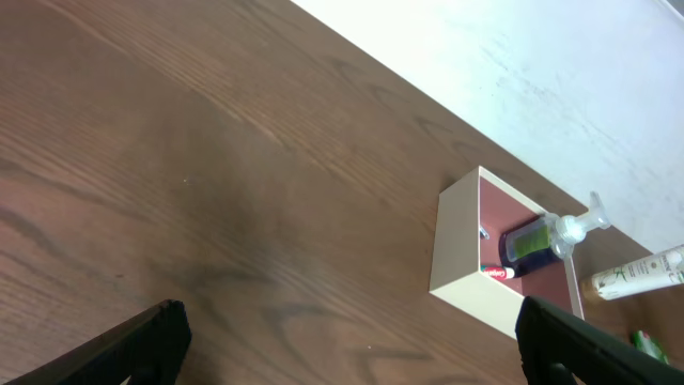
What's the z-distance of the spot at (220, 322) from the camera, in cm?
It's roughly 33.3 cm from the lens.

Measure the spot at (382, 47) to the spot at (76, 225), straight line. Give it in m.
The distance is about 0.591 m.

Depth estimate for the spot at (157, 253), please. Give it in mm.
335 mm or so.

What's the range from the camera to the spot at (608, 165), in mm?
Its depth is about 756 mm.

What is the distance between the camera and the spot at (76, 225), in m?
About 0.314 m from the camera.

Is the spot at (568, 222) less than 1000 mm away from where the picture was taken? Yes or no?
Yes.

